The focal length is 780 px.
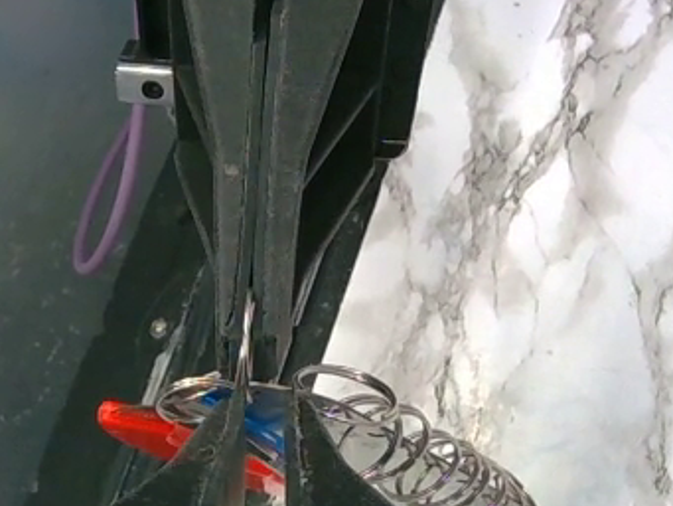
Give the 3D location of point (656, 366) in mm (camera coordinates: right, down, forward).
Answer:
(141, 51, 346)

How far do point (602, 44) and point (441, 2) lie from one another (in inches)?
4.01

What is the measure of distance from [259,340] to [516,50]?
0.355m

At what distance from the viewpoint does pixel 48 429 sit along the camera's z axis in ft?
1.484

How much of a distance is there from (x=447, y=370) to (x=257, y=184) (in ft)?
0.828

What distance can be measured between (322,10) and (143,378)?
335 mm

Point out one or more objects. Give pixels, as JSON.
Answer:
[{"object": "keyring", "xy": [139, 421]}]

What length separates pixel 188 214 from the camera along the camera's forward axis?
48.8cm

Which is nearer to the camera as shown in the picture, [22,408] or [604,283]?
[604,283]

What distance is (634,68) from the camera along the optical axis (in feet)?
1.381

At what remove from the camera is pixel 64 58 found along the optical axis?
610mm

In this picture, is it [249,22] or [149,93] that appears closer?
[249,22]

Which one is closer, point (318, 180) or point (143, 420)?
point (318, 180)

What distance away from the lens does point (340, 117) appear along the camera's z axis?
0.170 meters

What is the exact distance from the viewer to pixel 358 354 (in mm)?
403

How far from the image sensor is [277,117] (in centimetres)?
14.9

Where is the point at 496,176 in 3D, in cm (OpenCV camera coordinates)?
(8.4, -4.0, 42.1)

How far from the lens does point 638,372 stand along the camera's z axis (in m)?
0.348
